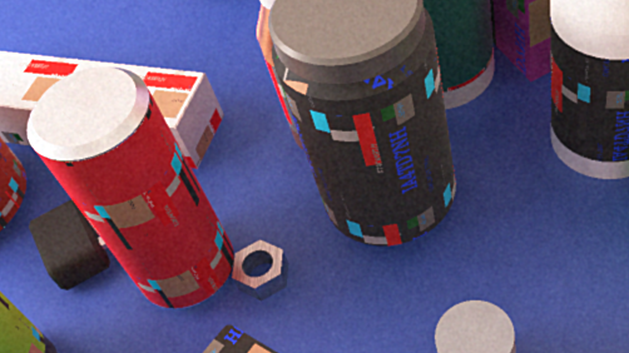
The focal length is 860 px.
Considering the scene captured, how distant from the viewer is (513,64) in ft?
1.700

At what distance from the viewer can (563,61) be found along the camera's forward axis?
1.335ft

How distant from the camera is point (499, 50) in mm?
528

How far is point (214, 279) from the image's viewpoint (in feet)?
1.485

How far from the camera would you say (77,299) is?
0.481m

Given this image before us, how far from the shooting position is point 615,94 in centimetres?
40.0

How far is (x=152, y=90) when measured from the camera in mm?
513

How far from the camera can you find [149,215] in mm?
397
